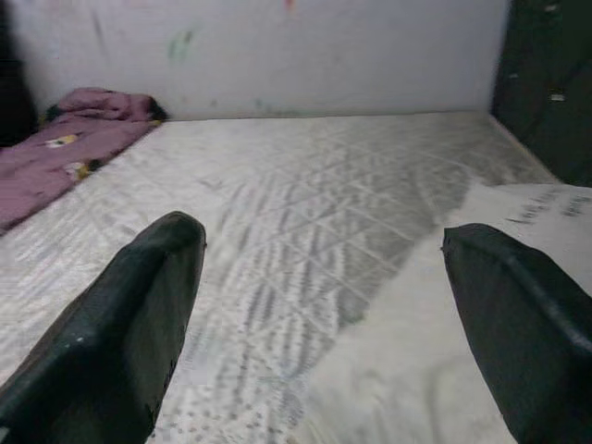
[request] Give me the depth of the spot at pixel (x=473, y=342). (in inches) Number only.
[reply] 3.6
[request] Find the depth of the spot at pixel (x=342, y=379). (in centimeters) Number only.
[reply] 39.2
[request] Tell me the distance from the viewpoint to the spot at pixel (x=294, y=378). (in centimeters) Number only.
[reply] 49.9
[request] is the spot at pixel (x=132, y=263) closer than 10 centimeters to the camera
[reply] yes
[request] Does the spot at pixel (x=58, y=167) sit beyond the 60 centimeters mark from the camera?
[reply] yes
